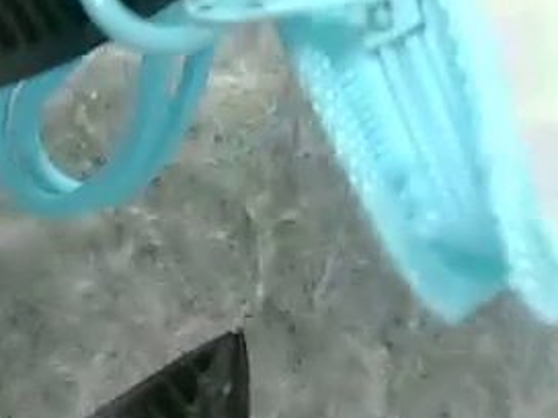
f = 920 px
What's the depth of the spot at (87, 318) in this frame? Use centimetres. 22.5 centimetres
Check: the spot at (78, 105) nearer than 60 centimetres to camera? yes
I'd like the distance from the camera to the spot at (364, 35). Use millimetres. 146 millimetres
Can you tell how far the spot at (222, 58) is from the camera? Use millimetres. 255 millimetres
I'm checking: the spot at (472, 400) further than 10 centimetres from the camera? yes
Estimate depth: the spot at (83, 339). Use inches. 8.8 inches
